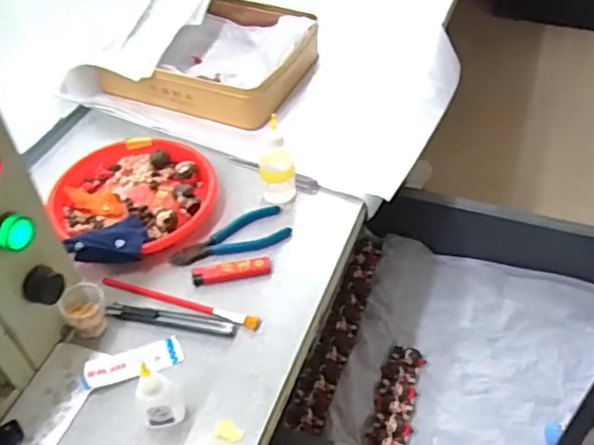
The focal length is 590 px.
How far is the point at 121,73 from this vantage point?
0.733 m

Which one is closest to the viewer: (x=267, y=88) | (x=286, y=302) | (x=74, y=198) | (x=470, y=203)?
(x=286, y=302)

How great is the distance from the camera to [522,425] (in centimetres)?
71.2

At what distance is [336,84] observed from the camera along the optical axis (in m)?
0.812

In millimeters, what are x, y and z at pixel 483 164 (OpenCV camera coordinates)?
(619, -192, 1955)

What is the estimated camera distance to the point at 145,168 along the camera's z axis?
69.4 centimetres

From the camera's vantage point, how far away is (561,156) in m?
1.805

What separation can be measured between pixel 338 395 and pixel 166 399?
0.301 m

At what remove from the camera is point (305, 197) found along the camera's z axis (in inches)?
25.95

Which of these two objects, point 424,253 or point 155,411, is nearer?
point 155,411

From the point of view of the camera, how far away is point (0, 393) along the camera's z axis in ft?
1.588

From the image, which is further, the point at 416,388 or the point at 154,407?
the point at 416,388

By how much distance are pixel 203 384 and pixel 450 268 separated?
1.565 feet

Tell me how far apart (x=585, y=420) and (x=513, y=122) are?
62.52 inches

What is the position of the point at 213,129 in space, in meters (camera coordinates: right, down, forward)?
(-0.103, -0.115, 0.730)

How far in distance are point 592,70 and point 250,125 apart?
6.199 ft

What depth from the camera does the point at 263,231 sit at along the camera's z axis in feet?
2.051

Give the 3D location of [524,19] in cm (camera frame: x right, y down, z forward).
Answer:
(89.9, -80.1, 232.7)

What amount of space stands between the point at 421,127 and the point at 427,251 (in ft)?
0.684

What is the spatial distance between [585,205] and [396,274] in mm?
1072

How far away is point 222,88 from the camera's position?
0.731m

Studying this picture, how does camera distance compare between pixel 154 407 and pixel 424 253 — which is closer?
pixel 154 407

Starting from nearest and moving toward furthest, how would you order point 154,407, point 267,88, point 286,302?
1. point 154,407
2. point 286,302
3. point 267,88
